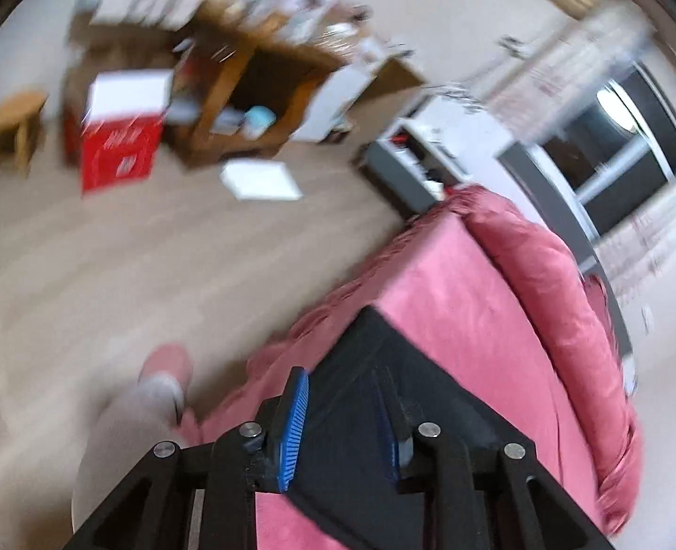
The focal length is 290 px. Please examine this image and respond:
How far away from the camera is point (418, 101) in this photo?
5.595ft

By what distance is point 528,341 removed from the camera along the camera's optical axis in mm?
557

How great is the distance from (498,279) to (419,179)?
3.322ft

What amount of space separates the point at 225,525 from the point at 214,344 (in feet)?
2.150

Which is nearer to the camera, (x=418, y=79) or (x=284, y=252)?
(x=284, y=252)

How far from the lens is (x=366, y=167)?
72.34 inches

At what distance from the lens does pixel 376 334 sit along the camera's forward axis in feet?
0.825

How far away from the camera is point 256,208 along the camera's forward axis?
0.981m

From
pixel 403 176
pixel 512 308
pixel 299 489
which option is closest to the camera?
pixel 299 489

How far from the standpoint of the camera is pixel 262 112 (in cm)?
94.3

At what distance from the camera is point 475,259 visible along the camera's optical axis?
0.617 m

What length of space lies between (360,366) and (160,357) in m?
0.488

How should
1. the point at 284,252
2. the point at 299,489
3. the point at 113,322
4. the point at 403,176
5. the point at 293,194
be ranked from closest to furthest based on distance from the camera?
1. the point at 299,489
2. the point at 113,322
3. the point at 284,252
4. the point at 293,194
5. the point at 403,176

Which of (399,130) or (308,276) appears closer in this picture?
(308,276)

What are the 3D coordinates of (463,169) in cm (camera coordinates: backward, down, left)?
(-164.1, -69.4, -79.9)

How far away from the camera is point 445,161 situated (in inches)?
60.03

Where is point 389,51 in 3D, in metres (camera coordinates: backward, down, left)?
(-1.068, -1.093, -0.241)

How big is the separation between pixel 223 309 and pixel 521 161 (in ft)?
5.936

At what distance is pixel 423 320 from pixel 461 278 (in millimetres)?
200

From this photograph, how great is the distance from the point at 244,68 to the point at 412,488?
96.0 cm

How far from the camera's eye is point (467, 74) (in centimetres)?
146.6

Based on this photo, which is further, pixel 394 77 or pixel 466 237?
pixel 394 77

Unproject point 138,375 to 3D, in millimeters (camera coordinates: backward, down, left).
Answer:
(-464, 200, 416)
